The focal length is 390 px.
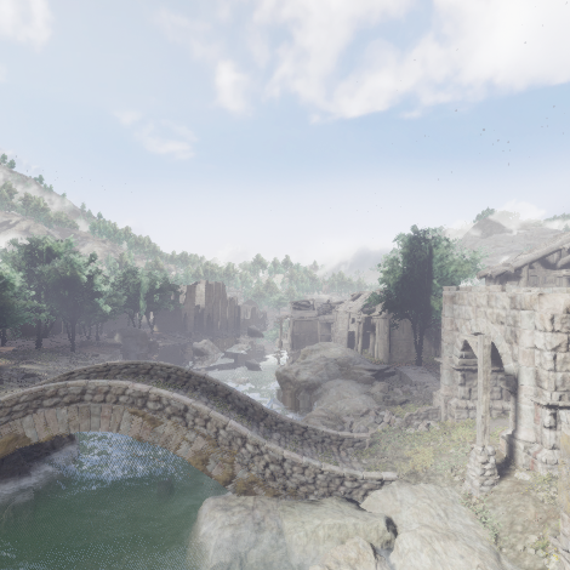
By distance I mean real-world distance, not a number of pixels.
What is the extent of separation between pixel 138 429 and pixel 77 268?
3516 cm

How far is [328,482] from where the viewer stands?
44.6ft

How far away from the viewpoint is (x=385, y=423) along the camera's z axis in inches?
778

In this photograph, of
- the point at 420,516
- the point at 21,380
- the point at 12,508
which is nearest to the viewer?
the point at 420,516

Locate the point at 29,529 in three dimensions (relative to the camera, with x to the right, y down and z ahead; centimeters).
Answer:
(-862, 827, 1366)

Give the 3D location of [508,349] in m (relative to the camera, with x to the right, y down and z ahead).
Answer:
(8.31, 2.41, 14.29)

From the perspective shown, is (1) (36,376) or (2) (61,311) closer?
(1) (36,376)

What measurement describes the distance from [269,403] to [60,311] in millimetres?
27438

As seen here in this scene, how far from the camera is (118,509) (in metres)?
15.0

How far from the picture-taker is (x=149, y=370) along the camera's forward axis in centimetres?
1717

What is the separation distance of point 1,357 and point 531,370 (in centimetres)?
4120

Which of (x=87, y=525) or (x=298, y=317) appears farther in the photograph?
(x=298, y=317)

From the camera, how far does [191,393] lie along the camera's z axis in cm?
1617

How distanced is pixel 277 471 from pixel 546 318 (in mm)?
10337

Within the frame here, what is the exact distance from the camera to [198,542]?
39.3 feet

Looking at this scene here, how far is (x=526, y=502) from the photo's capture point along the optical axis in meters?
11.2

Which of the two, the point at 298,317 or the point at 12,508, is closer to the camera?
the point at 12,508

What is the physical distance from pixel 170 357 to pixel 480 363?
52.0m

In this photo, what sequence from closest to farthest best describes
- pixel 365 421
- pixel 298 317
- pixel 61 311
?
pixel 365 421
pixel 61 311
pixel 298 317

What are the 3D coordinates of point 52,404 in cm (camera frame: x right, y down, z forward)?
(-778, 401, 1338)

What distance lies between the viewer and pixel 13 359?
35473 mm

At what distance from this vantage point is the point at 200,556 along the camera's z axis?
1158cm

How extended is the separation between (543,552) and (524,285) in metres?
18.7
